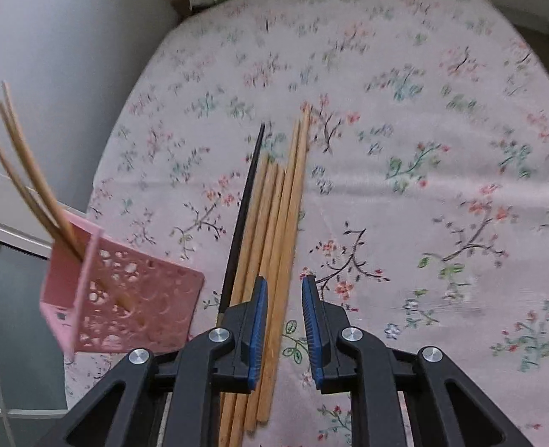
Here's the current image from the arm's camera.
The distance from the camera to the spot at <109, 121> minus the distance to the spot at <205, 238> comes out to 23.9 centimetres.
The image puts the spot at <394, 181> at a depth of 15.9 centimetres.
The camera is separated from the spot at <214, 58> by 29.4 centimetres.
The camera's distance to the spot at <329, 296> comes out to 15.5 centimetres.
